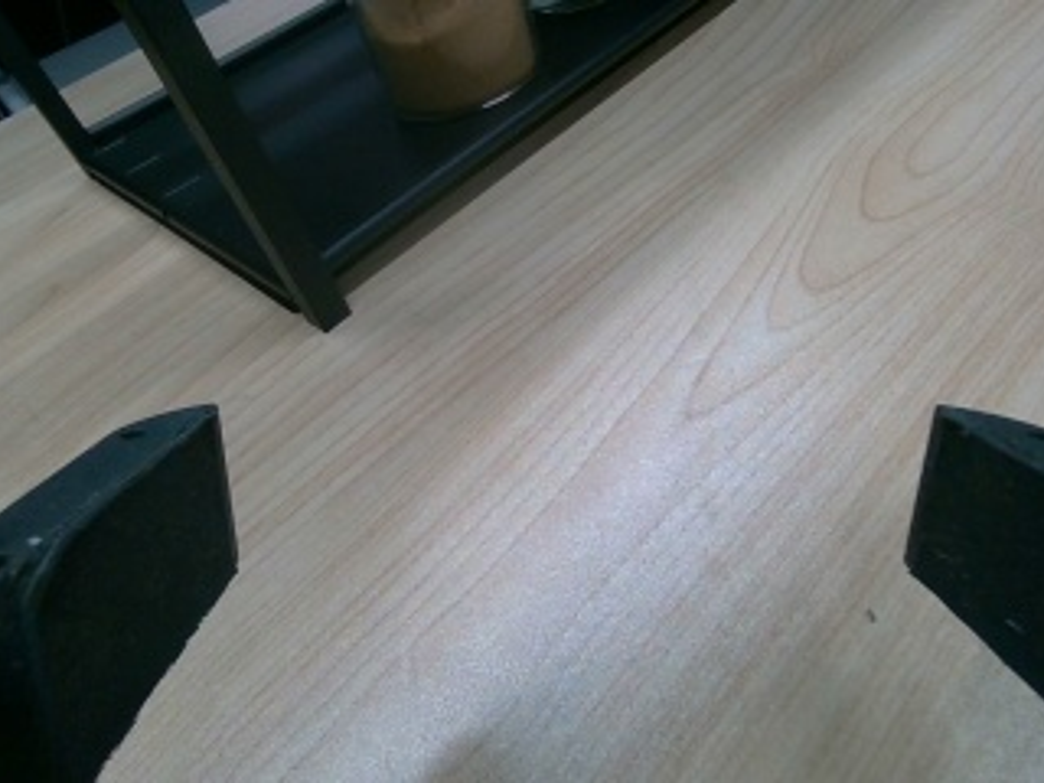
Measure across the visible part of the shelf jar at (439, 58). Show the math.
True size ≈ 5.2 cm
Edges: (376, 58), (533, 58)
Size in pixels = 533 - 376 = 157 px
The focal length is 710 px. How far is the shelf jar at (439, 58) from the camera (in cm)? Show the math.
Depth = focal length × true size / size in pixels = 710 × 5.2 / 157 = 23.5 cm
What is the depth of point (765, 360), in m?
0.146
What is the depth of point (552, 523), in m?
0.131
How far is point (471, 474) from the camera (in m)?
0.144
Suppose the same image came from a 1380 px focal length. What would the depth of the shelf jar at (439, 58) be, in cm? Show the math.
Depth = focal length × true size / size in pixels = 1380 × 5.2 / 157 = 45.7 cm
